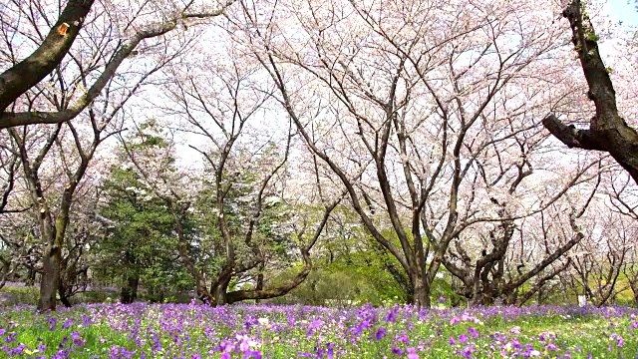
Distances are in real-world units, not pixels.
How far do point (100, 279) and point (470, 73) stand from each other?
88.8ft

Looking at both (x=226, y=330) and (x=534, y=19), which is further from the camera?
(x=534, y=19)

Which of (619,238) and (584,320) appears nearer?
(584,320)

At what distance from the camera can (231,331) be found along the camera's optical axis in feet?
23.2

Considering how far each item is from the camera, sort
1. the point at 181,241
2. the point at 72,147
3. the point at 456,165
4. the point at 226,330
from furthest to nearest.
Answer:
1. the point at 72,147
2. the point at 181,241
3. the point at 456,165
4. the point at 226,330

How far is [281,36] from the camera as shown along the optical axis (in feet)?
39.2

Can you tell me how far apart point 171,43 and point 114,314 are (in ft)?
31.0

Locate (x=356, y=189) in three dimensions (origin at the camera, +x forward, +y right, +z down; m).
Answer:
(19.52, 1.61, 0.45)

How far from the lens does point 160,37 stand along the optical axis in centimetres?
1373

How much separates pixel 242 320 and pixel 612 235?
23.6 meters

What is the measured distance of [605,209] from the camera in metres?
25.0

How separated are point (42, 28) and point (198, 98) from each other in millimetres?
5993

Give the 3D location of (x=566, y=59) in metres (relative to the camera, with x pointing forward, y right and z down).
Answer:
(11.38, 6.22, -3.01)

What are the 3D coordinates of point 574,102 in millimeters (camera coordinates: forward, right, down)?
(12406, 6994, -2113)

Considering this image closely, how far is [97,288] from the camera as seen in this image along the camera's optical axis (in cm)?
3225

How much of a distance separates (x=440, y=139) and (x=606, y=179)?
383 inches

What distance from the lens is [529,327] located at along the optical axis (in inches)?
316

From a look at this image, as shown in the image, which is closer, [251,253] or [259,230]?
[251,253]

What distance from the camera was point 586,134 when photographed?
5.53 meters

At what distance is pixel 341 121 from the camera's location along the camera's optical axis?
57.2 feet

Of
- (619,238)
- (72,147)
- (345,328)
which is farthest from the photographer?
(619,238)

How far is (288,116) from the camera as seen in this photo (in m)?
18.0

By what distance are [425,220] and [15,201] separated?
23426 mm
